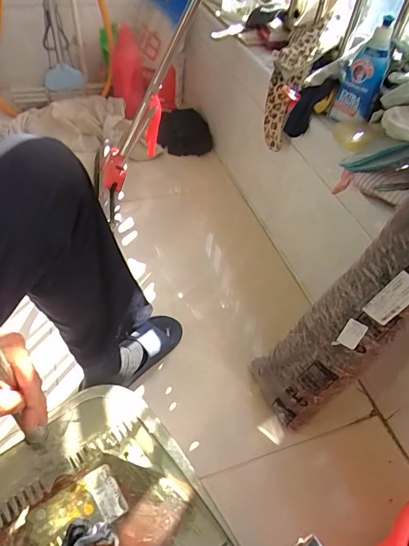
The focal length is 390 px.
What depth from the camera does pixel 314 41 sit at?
2.794 feet

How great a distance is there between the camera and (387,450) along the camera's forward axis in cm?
74.3

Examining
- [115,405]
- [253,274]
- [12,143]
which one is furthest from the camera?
[253,274]

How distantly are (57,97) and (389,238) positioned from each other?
1.32 metres

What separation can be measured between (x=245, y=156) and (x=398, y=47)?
0.57 meters

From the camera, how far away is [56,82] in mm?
1401

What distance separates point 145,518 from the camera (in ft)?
1.62

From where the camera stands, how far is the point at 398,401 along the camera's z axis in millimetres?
753

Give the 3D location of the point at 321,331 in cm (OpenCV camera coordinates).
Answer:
(19.8, 9.9, 66.0)

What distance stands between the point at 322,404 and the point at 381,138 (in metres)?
0.47

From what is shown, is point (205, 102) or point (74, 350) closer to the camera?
point (74, 350)

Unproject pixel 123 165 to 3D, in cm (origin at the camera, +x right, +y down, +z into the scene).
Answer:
(-21.9, -29.0, 105.2)

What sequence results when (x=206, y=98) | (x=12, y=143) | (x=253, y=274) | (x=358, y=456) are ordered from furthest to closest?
(x=253, y=274) → (x=206, y=98) → (x=358, y=456) → (x=12, y=143)

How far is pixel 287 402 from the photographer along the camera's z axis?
2.376ft

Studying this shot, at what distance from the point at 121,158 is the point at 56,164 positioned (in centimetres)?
62.9

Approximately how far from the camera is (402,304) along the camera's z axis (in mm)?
552

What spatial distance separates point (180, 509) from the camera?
0.50 meters

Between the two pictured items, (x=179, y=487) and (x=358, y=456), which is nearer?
(x=179, y=487)

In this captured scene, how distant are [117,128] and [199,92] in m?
0.32

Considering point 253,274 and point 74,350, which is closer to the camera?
point 74,350

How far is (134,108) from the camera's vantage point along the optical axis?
1.42 meters

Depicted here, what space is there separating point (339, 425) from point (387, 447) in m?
0.09

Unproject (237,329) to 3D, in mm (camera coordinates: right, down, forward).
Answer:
(142, 243, 1690)
